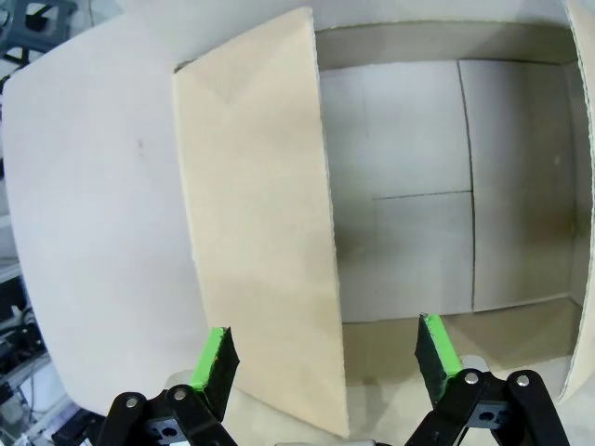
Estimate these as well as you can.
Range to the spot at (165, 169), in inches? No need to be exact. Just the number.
13
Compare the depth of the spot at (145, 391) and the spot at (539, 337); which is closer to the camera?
spot at (539, 337)
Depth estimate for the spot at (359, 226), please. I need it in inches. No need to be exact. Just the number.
12
